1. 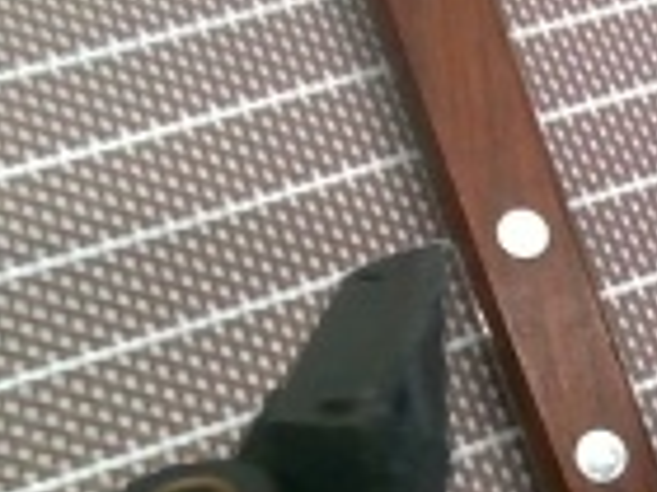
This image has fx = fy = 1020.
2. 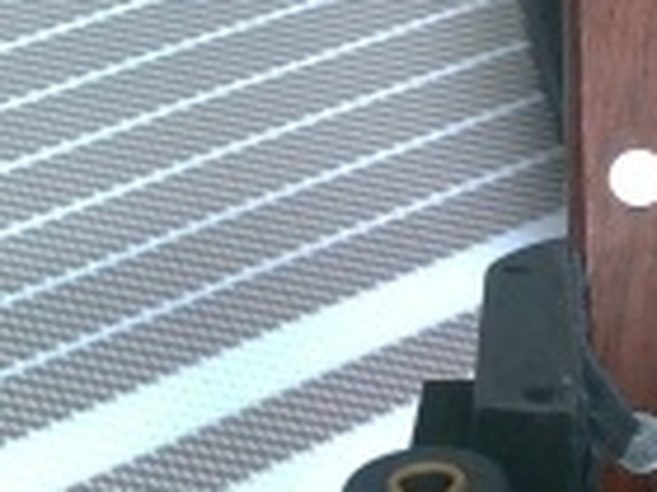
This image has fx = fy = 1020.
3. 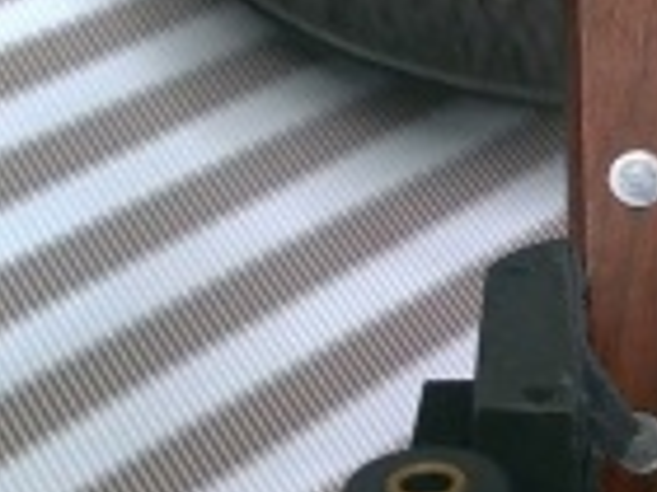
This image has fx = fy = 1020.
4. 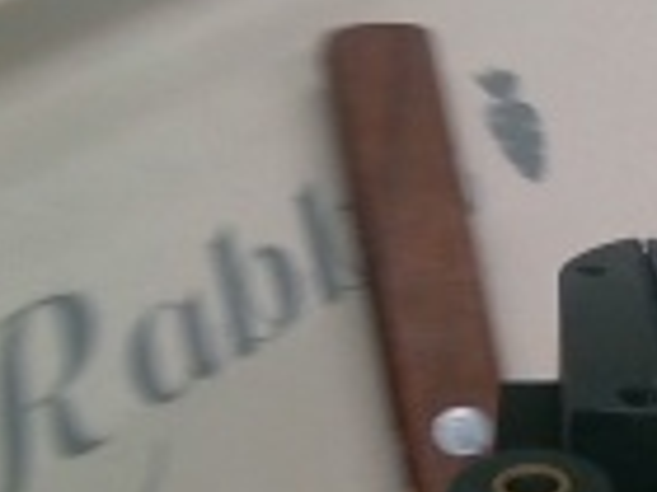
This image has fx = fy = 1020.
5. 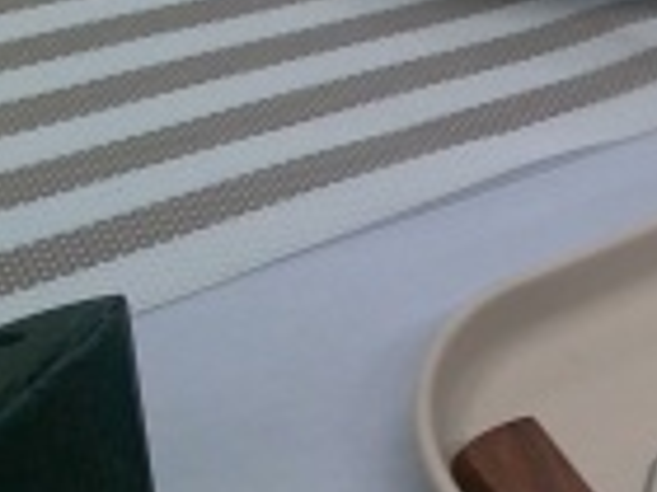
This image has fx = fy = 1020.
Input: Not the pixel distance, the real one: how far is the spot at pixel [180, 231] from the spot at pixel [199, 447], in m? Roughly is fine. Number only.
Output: 0.05
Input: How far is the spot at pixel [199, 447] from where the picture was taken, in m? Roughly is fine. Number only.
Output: 0.17
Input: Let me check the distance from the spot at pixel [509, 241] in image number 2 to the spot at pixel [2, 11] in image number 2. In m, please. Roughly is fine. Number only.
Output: 0.11
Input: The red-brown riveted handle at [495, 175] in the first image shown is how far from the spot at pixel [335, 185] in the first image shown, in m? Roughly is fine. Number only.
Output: 0.02
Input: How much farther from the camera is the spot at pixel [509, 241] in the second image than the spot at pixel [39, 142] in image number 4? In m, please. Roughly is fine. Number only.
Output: 0.04
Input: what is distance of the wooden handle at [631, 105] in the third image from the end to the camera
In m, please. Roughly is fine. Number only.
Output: 0.10
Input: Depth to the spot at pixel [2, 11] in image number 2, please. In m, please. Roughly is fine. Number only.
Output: 0.22
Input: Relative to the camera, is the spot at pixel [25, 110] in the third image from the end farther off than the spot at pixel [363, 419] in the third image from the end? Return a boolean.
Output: true
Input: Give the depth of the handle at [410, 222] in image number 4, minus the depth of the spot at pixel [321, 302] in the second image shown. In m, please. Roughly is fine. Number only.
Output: -0.05
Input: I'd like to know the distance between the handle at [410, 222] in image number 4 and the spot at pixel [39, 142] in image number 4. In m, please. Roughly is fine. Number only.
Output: 0.05
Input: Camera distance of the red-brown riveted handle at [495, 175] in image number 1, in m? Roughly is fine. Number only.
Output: 0.12
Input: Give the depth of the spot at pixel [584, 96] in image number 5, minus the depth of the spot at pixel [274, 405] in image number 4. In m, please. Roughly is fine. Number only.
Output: 0.11
